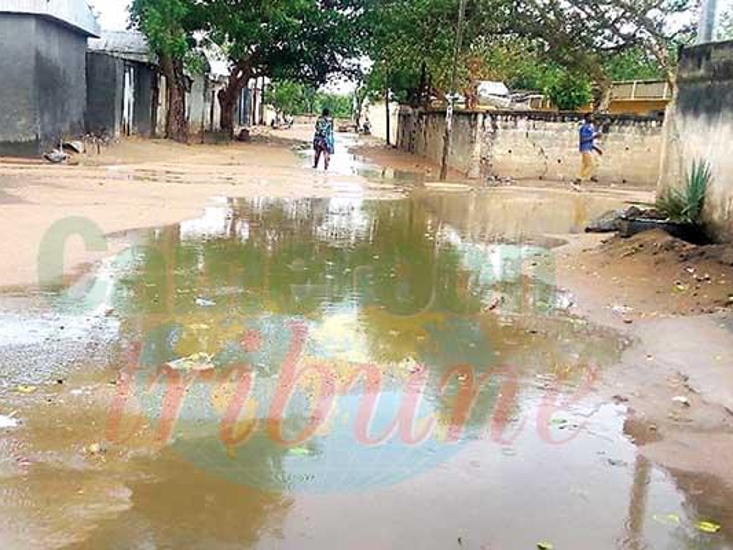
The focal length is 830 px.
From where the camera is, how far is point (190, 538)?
342 cm

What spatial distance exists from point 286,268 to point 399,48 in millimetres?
19331

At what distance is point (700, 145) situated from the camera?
421 inches

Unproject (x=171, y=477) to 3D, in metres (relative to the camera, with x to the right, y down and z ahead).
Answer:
(-0.94, 0.97, 3.94)

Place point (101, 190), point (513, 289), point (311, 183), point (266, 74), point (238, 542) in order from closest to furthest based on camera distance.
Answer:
point (238, 542), point (513, 289), point (101, 190), point (311, 183), point (266, 74)

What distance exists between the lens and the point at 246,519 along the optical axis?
3.64 meters

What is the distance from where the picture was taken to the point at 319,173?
895 inches

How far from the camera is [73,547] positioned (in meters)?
3.27

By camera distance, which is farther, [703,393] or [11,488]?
[703,393]

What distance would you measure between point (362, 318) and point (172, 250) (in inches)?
134

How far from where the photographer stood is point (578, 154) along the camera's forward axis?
24.4m

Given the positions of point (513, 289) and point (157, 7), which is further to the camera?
point (157, 7)

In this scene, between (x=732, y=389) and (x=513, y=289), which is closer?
(x=732, y=389)

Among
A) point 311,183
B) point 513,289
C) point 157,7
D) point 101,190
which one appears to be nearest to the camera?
point 513,289

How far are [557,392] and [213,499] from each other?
107 inches

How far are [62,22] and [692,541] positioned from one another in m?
21.6

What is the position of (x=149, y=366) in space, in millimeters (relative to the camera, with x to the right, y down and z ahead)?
(-1453, 612, 5500)

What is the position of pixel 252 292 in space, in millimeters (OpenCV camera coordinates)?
(-1084, 163, 7855)

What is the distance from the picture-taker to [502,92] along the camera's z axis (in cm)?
3310

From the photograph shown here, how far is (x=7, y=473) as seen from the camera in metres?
3.82

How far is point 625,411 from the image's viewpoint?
535cm

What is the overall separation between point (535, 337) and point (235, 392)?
2871 millimetres

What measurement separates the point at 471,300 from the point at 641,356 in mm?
1961
